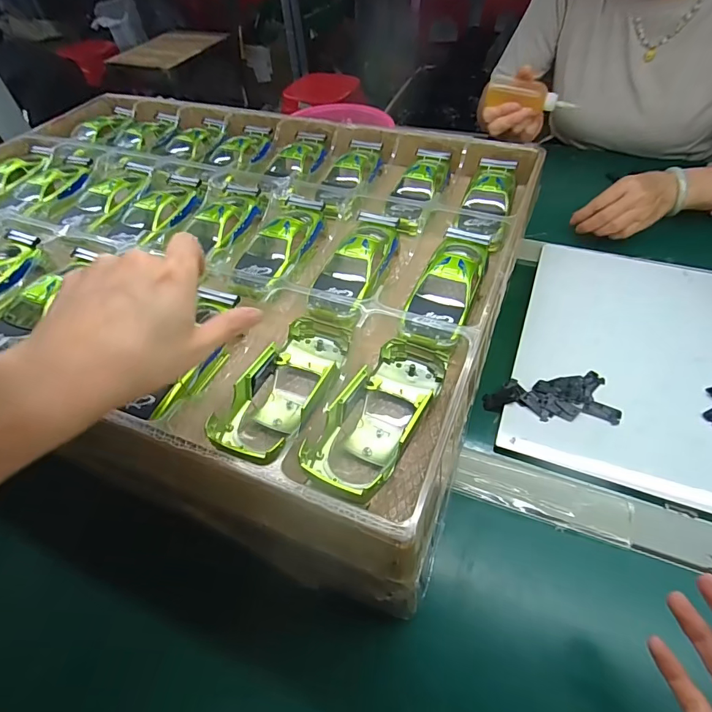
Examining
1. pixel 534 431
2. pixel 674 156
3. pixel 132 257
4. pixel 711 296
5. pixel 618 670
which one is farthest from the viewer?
pixel 674 156

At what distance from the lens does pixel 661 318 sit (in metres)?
0.495

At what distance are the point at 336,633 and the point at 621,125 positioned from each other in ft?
2.746

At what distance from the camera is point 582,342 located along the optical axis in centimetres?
48.0

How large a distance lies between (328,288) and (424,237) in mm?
146

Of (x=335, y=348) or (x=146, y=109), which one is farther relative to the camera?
(x=146, y=109)

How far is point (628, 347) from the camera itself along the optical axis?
47.1cm

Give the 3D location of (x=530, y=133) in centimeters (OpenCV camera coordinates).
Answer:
(24.0, -30.7, 59.6)

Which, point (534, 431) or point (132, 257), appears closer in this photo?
point (132, 257)

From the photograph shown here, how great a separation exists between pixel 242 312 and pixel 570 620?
0.328 m

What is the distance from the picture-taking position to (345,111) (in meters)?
0.735

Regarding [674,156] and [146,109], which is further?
[674,156]

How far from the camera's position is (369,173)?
50.8 centimetres

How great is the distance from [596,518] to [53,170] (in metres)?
0.695

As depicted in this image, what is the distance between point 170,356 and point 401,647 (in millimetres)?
290

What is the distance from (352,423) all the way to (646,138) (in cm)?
73.3

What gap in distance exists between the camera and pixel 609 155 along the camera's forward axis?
75.6 cm

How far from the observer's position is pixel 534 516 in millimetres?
369

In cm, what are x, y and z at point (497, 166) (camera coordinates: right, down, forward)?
(16.1, -21.5, 49.1)

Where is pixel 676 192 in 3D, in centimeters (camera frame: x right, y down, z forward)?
(40.9, -20.9, 55.2)

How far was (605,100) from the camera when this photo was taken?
0.707 m

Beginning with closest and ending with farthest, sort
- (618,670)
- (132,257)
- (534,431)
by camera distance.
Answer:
(132,257) < (618,670) < (534,431)

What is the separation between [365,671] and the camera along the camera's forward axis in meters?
0.342
